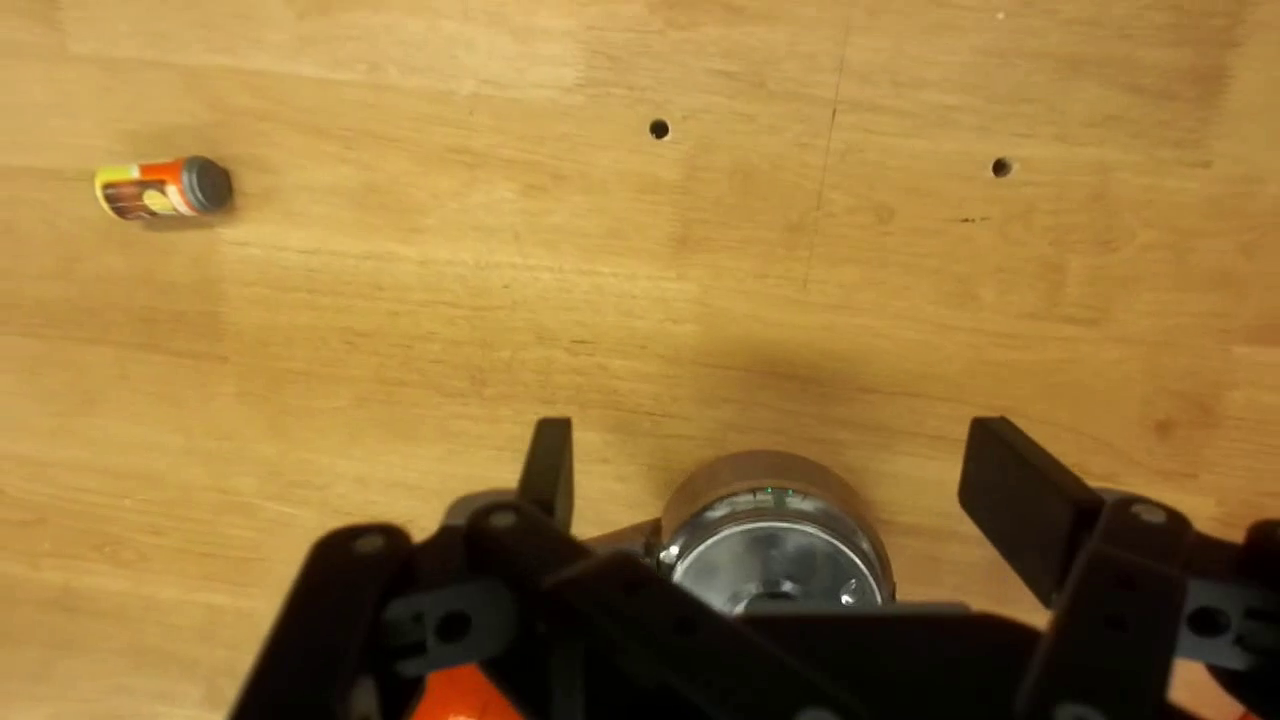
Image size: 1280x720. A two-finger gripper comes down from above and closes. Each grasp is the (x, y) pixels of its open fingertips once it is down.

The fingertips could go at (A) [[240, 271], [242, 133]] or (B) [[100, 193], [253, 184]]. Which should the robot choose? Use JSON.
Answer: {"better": "B", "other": "slips"}

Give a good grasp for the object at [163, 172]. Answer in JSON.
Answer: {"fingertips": [[165, 143], [187, 236]]}

